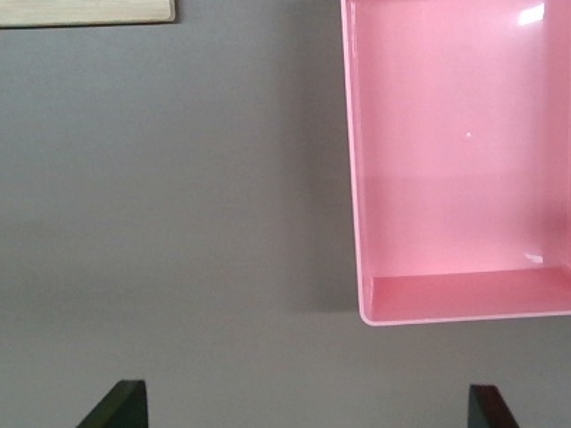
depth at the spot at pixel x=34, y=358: 67 centimeters
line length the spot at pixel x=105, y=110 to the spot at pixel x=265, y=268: 24 centimeters
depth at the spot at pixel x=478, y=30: 52 centimeters
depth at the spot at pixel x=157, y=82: 57 centimeters
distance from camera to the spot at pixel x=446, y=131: 55 centimeters
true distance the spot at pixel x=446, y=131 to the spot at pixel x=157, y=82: 30 centimeters
